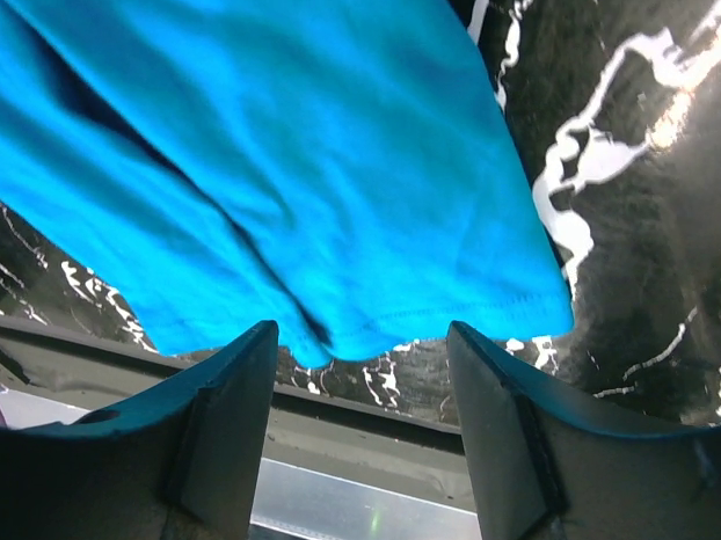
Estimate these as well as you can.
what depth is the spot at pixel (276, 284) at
0.192 metres
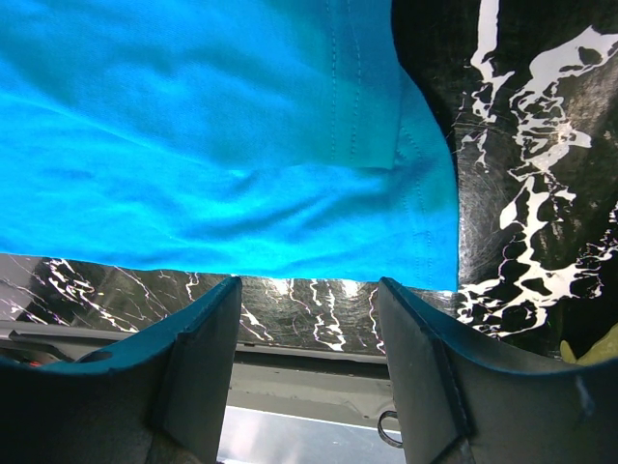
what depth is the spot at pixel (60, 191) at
0.223 metres
